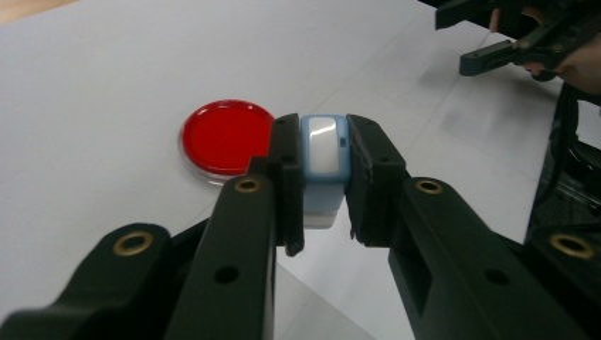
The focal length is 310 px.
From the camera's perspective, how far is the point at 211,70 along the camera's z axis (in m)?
0.302

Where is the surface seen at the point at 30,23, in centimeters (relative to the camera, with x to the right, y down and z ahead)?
(-26.9, -14.6, 30.5)

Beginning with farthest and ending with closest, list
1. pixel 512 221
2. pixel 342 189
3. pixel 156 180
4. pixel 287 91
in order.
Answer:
pixel 287 91 > pixel 512 221 > pixel 156 180 > pixel 342 189

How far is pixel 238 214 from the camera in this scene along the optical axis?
6.9 cm

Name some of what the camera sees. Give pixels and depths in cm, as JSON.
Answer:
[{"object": "round red dish", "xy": [226, 139], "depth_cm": 23.7}]

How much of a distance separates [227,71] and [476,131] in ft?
0.832

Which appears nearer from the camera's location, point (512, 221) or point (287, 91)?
point (512, 221)

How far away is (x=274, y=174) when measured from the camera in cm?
8.7

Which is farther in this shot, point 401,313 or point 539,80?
point 539,80

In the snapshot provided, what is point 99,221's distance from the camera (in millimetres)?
198

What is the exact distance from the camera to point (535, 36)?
25.6 cm

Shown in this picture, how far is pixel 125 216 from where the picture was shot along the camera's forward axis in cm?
20.3

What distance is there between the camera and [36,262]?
0.179 metres

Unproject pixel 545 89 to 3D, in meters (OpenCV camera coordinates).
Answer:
(0.292, -0.096, 0.364)

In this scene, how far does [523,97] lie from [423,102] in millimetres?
133

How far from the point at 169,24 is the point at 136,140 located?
0.548 feet

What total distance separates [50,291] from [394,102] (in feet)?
1.004

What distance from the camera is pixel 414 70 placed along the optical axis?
351mm
